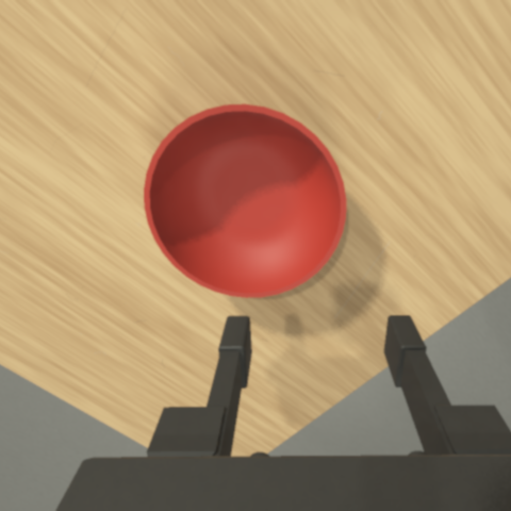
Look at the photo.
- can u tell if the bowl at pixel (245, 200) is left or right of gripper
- left
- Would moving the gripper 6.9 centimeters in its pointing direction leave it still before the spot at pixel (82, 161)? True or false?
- true
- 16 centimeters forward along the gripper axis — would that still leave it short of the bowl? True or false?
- false
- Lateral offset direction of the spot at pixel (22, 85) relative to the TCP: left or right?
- left
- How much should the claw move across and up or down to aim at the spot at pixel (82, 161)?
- left by 12.8 centimeters, then up by 4.6 centimeters
